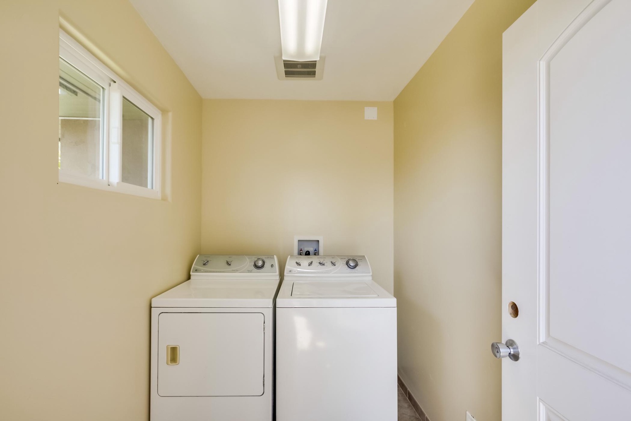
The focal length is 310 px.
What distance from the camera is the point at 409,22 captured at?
1.67 m

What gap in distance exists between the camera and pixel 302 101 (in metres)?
2.80

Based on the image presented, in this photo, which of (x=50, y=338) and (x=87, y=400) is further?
(x=87, y=400)

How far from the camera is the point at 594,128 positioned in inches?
26.7

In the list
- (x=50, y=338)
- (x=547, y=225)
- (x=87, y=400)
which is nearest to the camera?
(x=547, y=225)

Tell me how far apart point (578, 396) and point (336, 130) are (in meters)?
2.44

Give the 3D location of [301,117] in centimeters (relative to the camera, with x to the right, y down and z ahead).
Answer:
(-13, -84, 279)

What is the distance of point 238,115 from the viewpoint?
2.77m

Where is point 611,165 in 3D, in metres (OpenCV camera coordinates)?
(0.62, -0.09, 0.64)

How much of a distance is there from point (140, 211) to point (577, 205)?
1.78 meters

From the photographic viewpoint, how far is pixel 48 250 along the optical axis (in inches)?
40.2

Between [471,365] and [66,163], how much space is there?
199 centimetres

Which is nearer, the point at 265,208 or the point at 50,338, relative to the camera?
the point at 50,338

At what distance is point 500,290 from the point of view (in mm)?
1281

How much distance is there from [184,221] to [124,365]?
106 cm

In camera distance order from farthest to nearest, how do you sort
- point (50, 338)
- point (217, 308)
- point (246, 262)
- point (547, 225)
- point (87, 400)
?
point (246, 262) > point (217, 308) > point (87, 400) > point (50, 338) > point (547, 225)

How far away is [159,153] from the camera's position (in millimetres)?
1966

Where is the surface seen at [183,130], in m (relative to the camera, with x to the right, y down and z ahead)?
(-0.98, -0.59, 2.27)

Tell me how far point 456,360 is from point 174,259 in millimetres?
1834

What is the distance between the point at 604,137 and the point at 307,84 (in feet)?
6.86

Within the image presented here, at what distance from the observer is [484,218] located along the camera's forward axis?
1397 mm

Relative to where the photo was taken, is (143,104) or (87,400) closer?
(87,400)

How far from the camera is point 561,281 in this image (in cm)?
76
